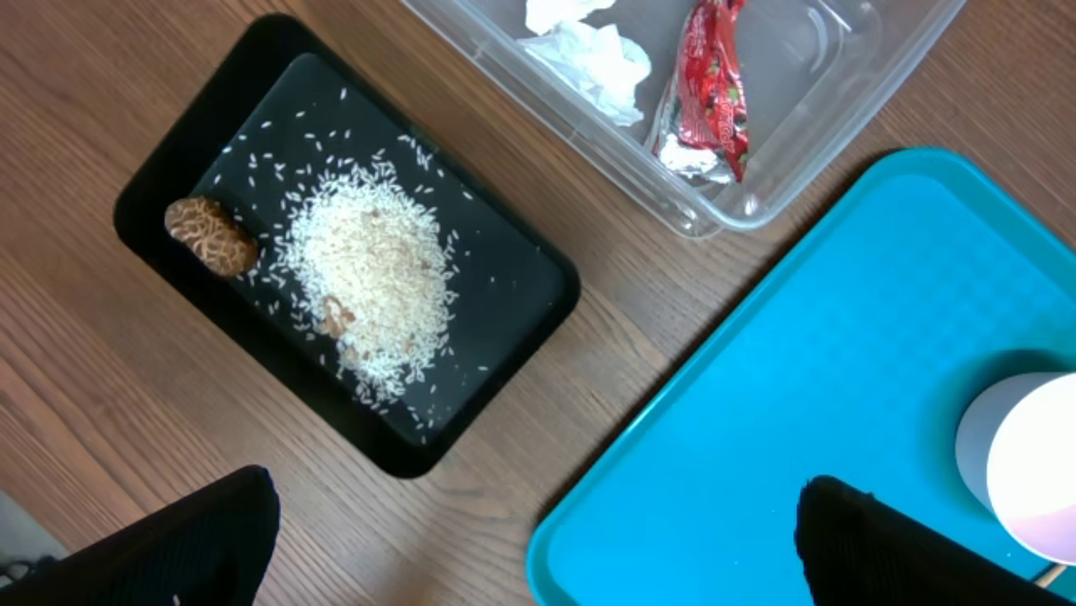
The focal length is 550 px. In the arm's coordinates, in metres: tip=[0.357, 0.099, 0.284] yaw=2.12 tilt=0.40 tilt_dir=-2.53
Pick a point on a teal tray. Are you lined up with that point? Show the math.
Teal tray: at (913, 305)
Going straight down, the gripper lands at: (549, 329)
Offset right in the picture ≈ 0.250 m
Offset up in the picture ≈ 0.020 m
Picture right, in the arm's axes = (cos(yaw), sin(yaw)) = (cos(2.12), sin(2.12)) = (-0.522, 0.853)
Picture up, in the arm's axes = (-sin(yaw), cos(yaw)) = (-0.853, -0.522)
Move = offset right * picture right + offset up * picture up = 0.250 * (-0.522, 0.853) + 0.020 * (-0.853, -0.522) = (-0.148, 0.203) m
Goal = tip + move = (0.357, 0.099) + (-0.148, 0.203) = (0.209, 0.302) m
Distance to move = sqrt((-0.148)^2 + 0.203^2) = 0.251 m
Lined up (within 0.02 m)? 0.251 >= 0.02, so no
